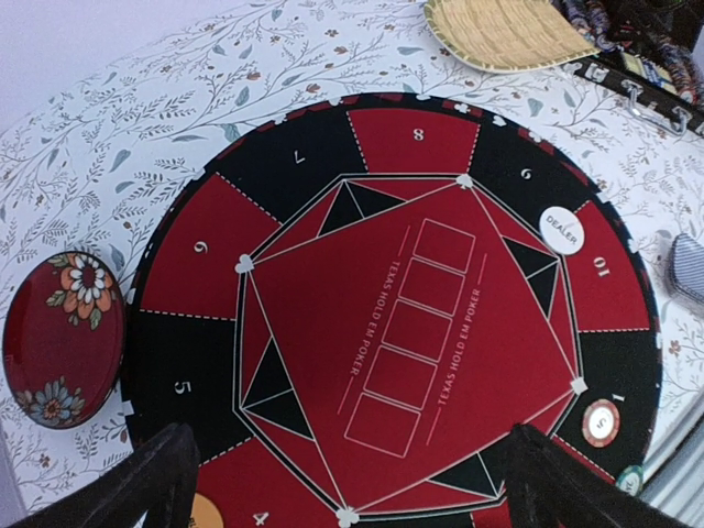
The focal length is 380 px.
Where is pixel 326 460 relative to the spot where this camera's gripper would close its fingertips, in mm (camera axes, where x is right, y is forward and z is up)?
(-16, 144, -90)

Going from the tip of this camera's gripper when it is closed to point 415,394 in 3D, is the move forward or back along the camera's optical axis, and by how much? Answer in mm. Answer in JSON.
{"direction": "forward", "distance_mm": 161}

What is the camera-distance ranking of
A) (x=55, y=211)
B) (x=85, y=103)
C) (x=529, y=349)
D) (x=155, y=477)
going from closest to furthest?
(x=155, y=477) → (x=529, y=349) → (x=55, y=211) → (x=85, y=103)

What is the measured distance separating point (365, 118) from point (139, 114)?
25.8cm

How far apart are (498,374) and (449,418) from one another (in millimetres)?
50

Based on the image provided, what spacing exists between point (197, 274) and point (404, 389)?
185mm

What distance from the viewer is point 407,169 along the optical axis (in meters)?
0.33

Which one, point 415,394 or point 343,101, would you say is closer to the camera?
point 415,394

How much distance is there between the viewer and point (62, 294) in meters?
0.28

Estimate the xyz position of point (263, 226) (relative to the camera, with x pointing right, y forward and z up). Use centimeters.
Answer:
(-7.1, 30.5, 2.7)

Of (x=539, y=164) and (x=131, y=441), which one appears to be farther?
(x=539, y=164)

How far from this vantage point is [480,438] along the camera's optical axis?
24.1 centimetres

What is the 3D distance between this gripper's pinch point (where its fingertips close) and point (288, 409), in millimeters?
172

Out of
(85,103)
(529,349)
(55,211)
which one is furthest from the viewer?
(85,103)

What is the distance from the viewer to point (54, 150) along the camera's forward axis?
0.35m

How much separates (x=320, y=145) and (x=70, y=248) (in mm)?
268

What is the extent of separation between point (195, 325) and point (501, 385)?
0.783ft

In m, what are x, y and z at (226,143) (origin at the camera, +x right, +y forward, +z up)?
(-0.119, 0.340, 0.112)

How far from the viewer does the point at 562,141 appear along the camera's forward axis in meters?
0.34

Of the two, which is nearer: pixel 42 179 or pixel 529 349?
pixel 529 349

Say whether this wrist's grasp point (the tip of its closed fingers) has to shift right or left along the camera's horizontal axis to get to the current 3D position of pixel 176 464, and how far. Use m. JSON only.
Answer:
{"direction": "left", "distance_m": 0.045}

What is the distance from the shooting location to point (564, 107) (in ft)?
1.20

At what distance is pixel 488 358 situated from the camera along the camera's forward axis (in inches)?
10.37

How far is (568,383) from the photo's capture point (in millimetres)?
254

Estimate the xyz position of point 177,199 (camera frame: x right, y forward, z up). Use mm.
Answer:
(-157, 316, 54)

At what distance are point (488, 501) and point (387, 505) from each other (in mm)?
75

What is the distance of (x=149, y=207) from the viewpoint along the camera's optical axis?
1.034 feet
